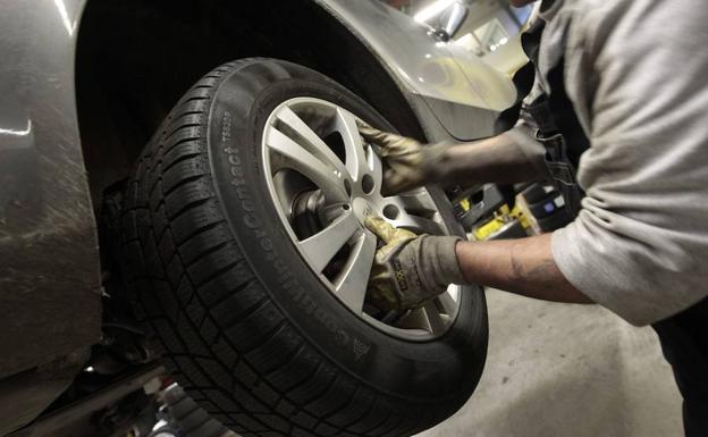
For the dirty work glove at (410, 268), the width is 13 cm.
The glove cuff at (439, 261) has a width of 9 cm.
The distance from the camera to the dirty work glove at (410, 268) is 93 cm.
